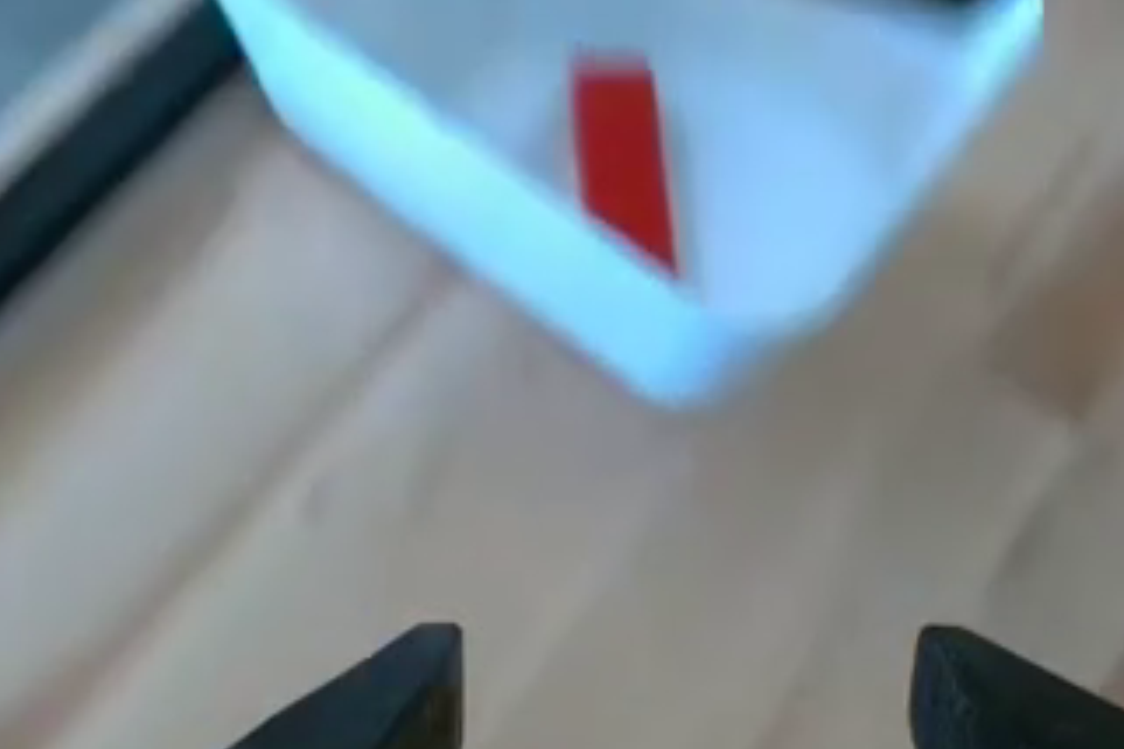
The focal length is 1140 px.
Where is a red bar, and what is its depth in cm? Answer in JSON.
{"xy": [614, 89], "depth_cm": 34.6}
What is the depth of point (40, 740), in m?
0.295
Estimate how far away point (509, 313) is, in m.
0.339
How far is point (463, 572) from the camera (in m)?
0.316
